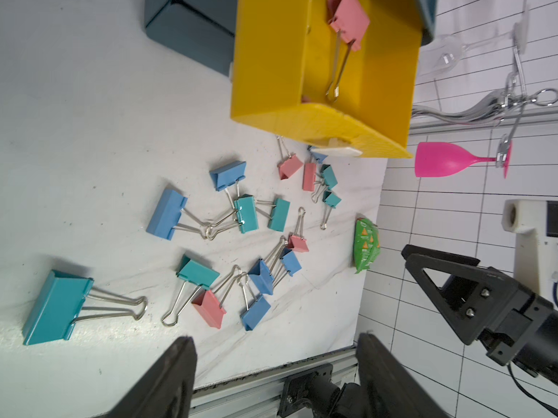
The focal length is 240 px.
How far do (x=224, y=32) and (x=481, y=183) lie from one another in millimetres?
824

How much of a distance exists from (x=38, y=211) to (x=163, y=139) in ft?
0.420

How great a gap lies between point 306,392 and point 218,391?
25.3cm

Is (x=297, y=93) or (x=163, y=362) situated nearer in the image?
(x=163, y=362)

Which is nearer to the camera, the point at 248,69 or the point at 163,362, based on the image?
the point at 163,362

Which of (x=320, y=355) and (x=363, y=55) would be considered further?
(x=320, y=355)

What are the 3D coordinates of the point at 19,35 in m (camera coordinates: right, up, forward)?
(-0.201, 0.126, 0.179)

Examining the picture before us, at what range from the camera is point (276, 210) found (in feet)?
1.359

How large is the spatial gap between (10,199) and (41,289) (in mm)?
75

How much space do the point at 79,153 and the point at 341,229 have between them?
0.553 meters

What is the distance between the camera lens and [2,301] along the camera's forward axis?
0.185 m

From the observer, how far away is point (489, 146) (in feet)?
2.498

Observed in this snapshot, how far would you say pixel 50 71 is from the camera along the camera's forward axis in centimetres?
19.3

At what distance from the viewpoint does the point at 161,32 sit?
0.777 ft

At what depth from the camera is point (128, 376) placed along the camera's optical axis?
0.264m

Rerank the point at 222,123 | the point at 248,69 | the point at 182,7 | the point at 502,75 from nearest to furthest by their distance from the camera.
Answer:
1. the point at 248,69
2. the point at 182,7
3. the point at 222,123
4. the point at 502,75

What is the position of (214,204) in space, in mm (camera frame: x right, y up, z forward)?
(-89, 5, 330)

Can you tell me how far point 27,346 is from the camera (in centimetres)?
18.2

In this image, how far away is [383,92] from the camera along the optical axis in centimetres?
26.9

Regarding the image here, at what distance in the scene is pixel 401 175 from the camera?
0.879 meters

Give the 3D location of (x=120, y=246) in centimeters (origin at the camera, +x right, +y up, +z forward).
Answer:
(-16.5, -3.7, 24.5)

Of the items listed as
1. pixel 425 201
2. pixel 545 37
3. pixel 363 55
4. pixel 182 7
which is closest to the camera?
pixel 182 7

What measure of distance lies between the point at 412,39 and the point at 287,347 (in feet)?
1.655
